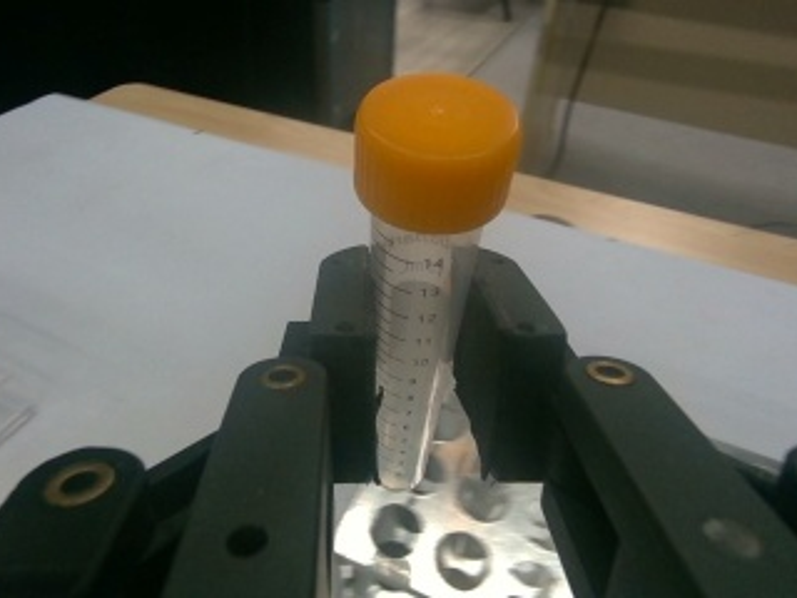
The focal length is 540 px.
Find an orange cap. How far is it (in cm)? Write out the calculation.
Location: (437, 125)
Edges: (357, 154), (516, 154)
Size in pixels = 516 − 357 = 159 px
Actual size ≈ 1.8 cm
Depth = focal length × actual size / size in pixels = 540 × 1.8 / 159 = 6.1 cm
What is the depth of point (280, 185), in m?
0.472
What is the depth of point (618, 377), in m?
0.073
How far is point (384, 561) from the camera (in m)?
0.172
